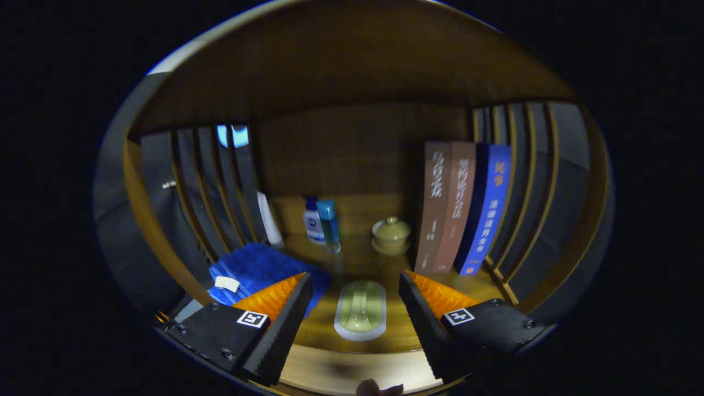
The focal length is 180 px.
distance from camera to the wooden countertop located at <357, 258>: 0.370 meters
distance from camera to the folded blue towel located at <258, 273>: 0.246 meters
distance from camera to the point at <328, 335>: 0.192 meters
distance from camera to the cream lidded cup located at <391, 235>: 0.345 meters
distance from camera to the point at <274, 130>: 0.370 meters
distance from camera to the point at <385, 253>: 0.366 meters
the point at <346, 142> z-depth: 0.369 meters
